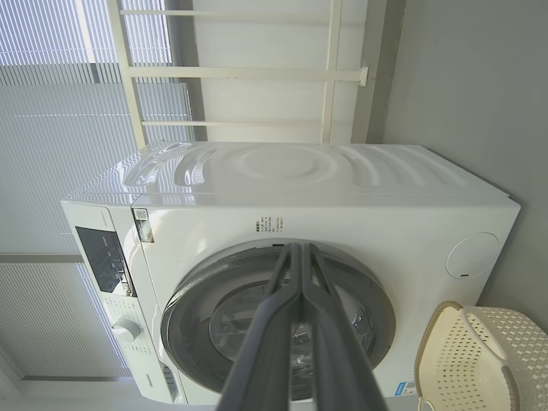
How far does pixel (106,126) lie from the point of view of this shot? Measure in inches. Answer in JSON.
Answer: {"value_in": 48.5}
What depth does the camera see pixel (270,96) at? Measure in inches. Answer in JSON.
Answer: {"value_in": 43.0}
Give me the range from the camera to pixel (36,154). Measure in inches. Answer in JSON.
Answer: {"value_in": 50.9}
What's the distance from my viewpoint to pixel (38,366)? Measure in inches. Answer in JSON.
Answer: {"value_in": 78.6}
